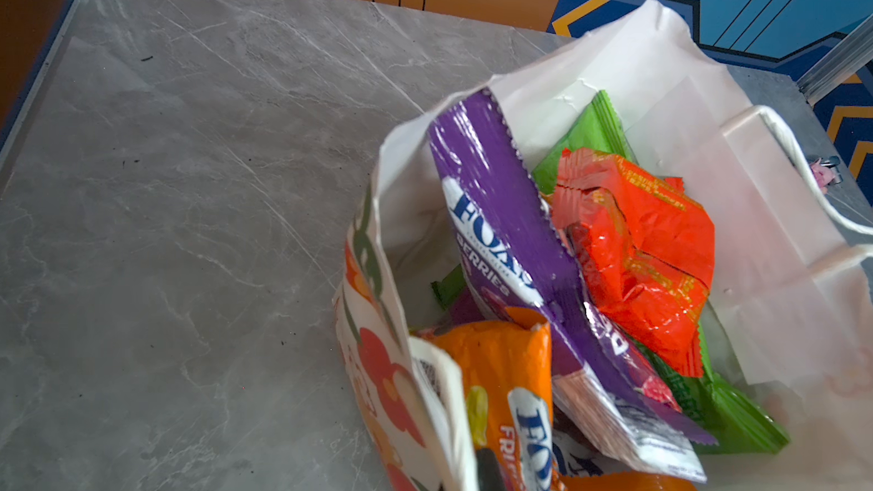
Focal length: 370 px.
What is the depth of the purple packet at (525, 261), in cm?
10.6
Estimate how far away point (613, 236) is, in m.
0.136
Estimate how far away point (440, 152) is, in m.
0.104
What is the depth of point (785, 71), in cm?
75.2
